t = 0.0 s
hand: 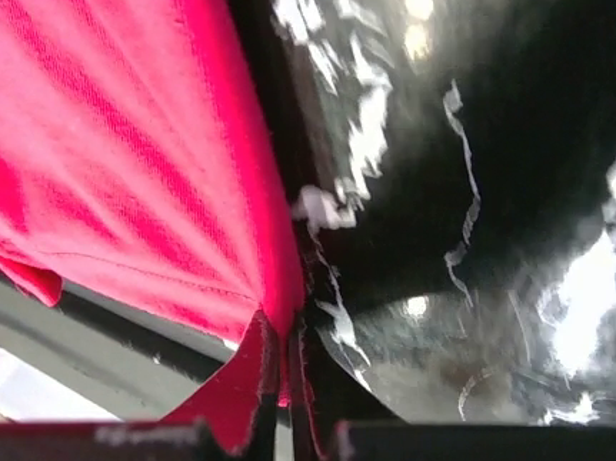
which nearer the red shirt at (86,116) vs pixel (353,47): pixel (353,47)
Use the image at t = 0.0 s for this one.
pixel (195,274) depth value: 14.5 centimetres
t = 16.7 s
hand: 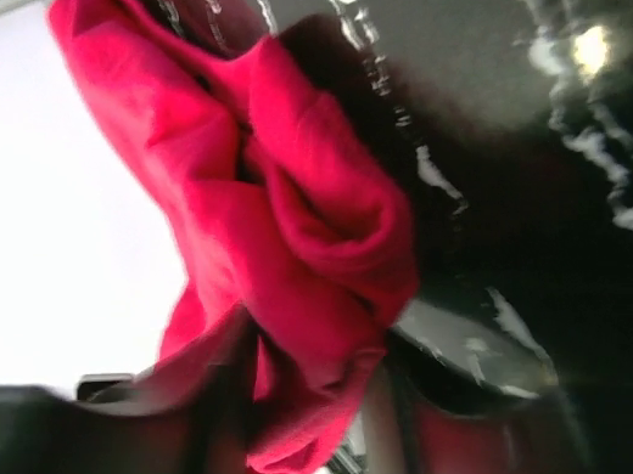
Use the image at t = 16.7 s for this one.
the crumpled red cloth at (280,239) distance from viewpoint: 11.1 centimetres
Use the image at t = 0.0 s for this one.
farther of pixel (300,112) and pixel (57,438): pixel (300,112)
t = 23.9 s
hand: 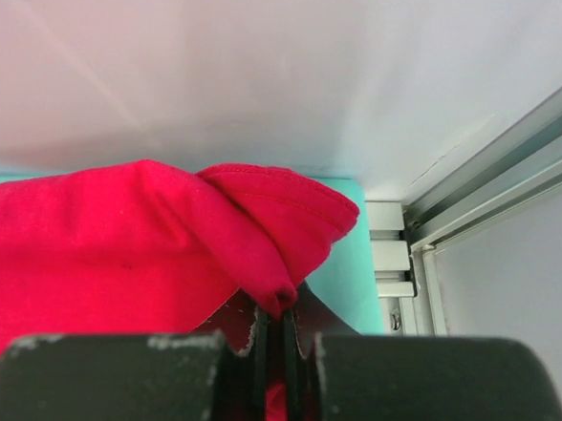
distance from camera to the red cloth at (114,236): 15.0 centimetres
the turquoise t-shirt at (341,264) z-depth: 21.6 centimetres
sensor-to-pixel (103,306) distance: 15.0 centimetres
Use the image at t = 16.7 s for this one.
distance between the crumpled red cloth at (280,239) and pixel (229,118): 4.4 centimetres
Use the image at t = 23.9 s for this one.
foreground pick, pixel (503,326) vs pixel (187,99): pixel (187,99)
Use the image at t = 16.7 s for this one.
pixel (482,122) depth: 7.3 centimetres
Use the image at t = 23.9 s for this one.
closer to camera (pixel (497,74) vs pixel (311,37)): pixel (311,37)
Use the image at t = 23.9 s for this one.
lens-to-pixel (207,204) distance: 12.6 centimetres
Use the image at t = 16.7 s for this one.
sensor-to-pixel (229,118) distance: 13.4 centimetres
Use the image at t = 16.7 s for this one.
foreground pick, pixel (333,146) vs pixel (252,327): pixel (333,146)
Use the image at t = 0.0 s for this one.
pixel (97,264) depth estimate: 17.3 centimetres
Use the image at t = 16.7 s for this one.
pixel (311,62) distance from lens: 10.7 centimetres
